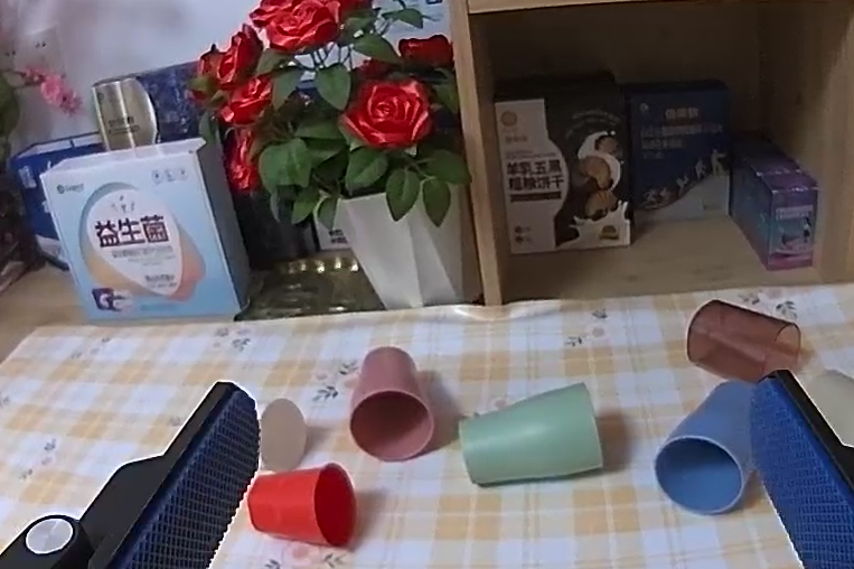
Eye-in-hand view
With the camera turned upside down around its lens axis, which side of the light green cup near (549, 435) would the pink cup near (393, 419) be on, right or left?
Right.
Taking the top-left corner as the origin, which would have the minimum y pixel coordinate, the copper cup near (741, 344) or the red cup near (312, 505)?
The copper cup.
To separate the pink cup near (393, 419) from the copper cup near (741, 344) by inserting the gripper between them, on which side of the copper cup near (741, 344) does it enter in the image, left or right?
Left.
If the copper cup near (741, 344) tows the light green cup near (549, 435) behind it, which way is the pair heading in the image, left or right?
Right.
